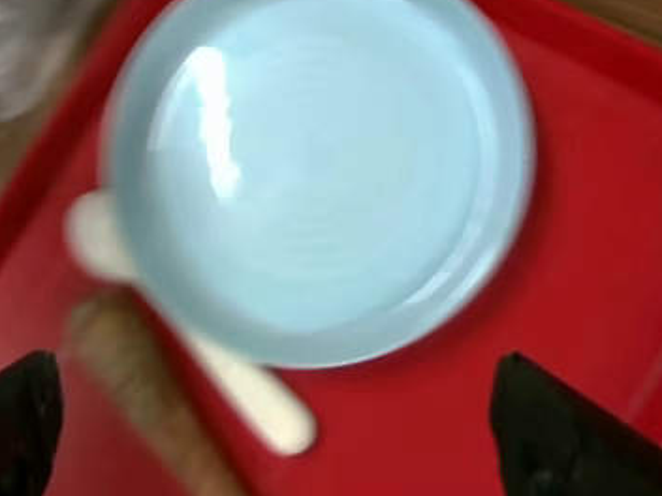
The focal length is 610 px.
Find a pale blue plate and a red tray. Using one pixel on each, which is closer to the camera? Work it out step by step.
Pale blue plate: pixel (320, 151), depth ~ 28.1 cm
Red tray: pixel (659, 198), depth ~ 24.6 cm
Depths: 24.6 < 28.1
Closer to the camera: red tray
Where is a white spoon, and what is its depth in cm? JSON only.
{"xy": [104, 239], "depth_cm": 29.7}
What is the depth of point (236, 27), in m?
0.301
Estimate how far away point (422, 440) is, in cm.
25.1
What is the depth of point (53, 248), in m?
0.310
